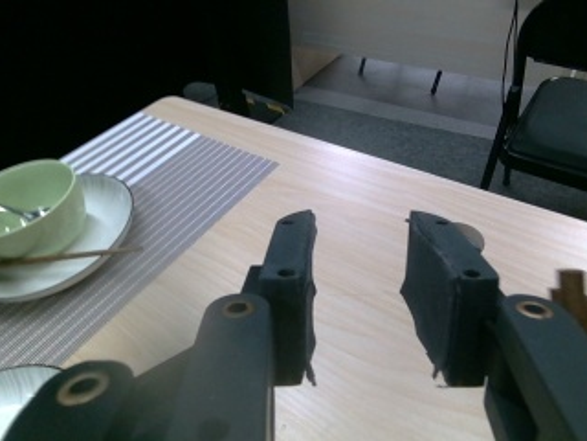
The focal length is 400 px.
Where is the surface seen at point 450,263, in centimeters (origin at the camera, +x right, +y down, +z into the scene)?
(3.1, 0.9, 7.7)

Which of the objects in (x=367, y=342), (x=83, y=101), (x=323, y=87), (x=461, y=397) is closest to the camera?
(x=461, y=397)

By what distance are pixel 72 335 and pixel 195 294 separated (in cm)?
11.6

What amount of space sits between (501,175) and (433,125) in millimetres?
409

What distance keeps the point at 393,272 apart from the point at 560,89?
0.891m

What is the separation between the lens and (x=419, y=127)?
1650 mm

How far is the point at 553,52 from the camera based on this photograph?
27.29 inches

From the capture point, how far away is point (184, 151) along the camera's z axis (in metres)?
0.576

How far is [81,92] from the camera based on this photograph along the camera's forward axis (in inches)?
56.20

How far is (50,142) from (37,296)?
1206 millimetres

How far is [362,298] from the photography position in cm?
36.3

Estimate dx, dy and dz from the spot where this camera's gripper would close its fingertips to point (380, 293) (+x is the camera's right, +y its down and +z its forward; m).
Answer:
(0.063, 0.059, 0.253)

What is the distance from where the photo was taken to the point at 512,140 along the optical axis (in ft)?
2.790

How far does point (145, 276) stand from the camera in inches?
16.58

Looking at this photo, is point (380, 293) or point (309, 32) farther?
point (309, 32)

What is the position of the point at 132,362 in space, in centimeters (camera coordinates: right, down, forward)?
(-13.8, 12.3, 35.4)

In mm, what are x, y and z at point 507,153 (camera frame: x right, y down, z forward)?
(478, -150, 851)

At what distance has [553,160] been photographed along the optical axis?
795 millimetres

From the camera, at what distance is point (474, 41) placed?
52.42 inches

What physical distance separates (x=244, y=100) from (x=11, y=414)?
1.625 metres

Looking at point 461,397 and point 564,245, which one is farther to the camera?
point 564,245

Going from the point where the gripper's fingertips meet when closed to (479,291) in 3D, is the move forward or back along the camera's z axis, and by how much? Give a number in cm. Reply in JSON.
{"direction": "back", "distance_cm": 3.9}

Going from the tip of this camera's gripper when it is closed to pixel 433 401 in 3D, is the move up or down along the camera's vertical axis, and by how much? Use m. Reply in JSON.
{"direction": "down", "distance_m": 0.128}

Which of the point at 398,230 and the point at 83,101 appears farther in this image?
the point at 83,101

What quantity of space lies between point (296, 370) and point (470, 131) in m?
1.716

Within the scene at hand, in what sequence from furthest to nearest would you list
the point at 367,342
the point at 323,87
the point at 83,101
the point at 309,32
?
the point at 323,87
the point at 309,32
the point at 83,101
the point at 367,342

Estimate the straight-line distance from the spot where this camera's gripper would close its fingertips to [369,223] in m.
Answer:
0.322
